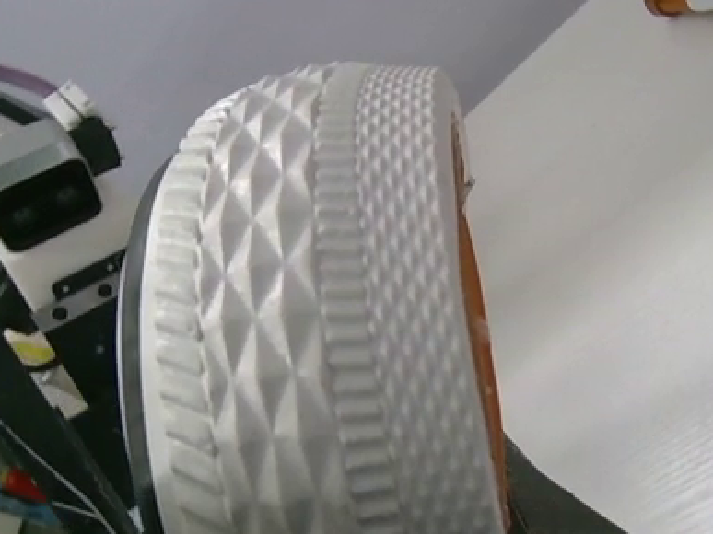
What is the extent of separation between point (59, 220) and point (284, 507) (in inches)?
10.64

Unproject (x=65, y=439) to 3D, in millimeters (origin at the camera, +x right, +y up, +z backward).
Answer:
(-109, -65, -275)

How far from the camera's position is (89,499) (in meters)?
0.268

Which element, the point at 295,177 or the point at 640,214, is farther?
the point at 640,214

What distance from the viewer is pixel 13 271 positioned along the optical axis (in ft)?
0.989

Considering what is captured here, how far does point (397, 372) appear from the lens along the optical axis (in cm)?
6.3

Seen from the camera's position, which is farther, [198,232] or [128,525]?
[128,525]

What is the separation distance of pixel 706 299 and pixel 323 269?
428mm

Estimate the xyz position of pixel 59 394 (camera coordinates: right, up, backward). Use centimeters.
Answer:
(-12.5, -5.4, -31.0)

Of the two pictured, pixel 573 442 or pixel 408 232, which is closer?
pixel 408 232

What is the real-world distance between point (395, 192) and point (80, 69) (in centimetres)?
81.6

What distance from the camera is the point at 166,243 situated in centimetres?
7.3

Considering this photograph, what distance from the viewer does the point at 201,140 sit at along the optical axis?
0.081 m

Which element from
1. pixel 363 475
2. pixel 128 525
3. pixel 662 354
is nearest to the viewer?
pixel 363 475

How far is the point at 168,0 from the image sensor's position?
75.8 cm

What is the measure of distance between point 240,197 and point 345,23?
2.444 ft

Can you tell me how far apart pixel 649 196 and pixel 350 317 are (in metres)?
0.501

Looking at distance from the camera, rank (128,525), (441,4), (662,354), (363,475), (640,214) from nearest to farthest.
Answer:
(363,475) < (128,525) < (662,354) < (640,214) < (441,4)

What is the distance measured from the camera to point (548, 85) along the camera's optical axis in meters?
0.689

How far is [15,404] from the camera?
27.5cm

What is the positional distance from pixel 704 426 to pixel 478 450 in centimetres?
38.6

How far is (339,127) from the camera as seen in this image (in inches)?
2.95

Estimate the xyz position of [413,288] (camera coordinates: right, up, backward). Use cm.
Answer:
(0.5, -0.2, -6.6)
